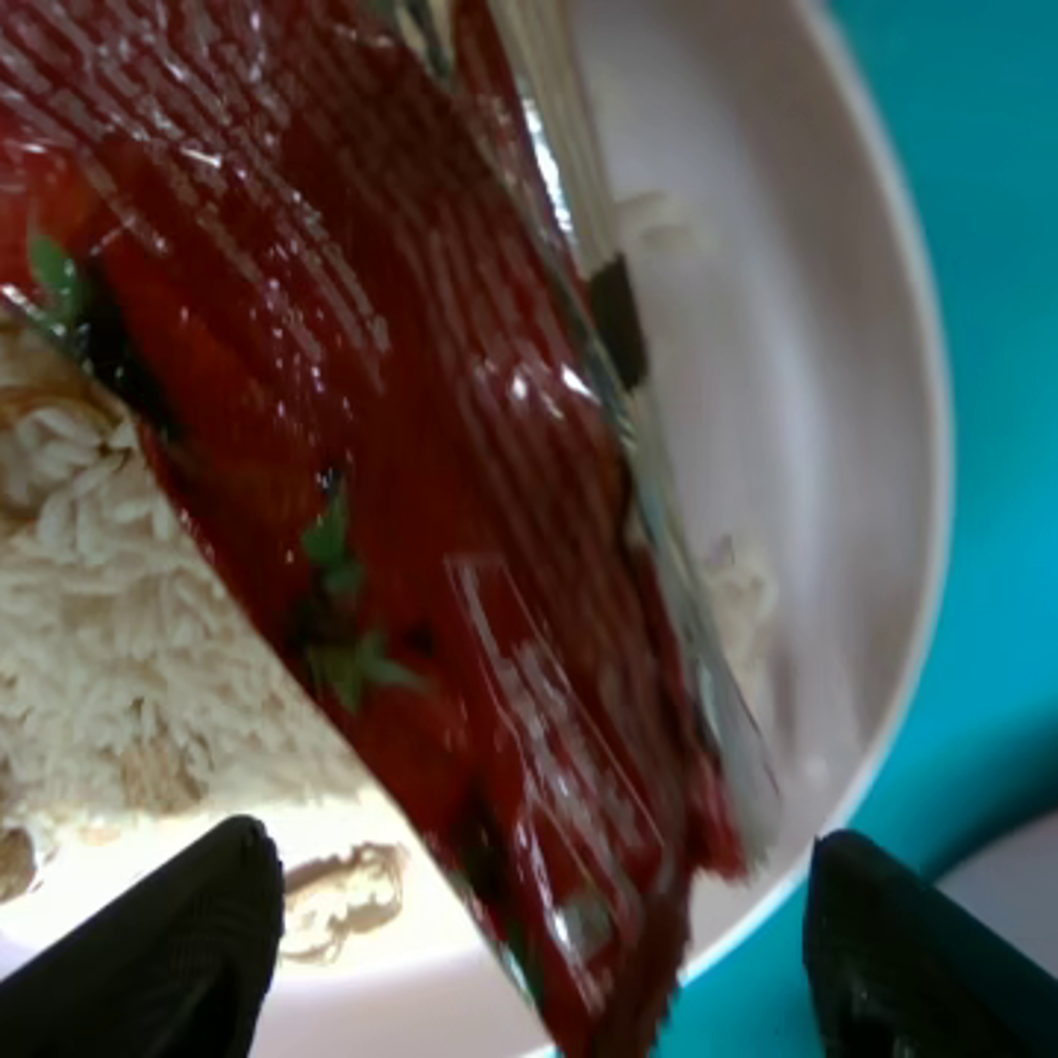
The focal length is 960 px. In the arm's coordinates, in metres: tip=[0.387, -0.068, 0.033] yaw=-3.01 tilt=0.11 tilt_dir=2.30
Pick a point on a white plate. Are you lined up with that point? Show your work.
White plate: pixel (800, 377)
Where the gripper would land: (539, 869)
Gap right in the image ≈ 0.028 m
Gap up in the image ≈ 0.042 m
Image right, in the arm's axes = (cos(yaw), sin(yaw)) = (cos(-3.01), sin(-3.01)) = (-0.991, -0.131)
Image up, in the arm's axes = (-sin(yaw), cos(yaw)) = (0.131, -0.991)
Move = gap right * image right + gap up * image up = 0.028 * (-0.991, -0.131) + 0.042 * (0.131, -0.991) = (-0.022, -0.045) m
Goal = tip + move = (0.387, -0.068) + (-0.022, -0.045) = (0.365, -0.113) m
Distance to move = sqrt((-0.022)^2 + (-0.045)^2) = 0.050 m
Lined up (within 0.02 m)? 0.050 >= 0.02, so no
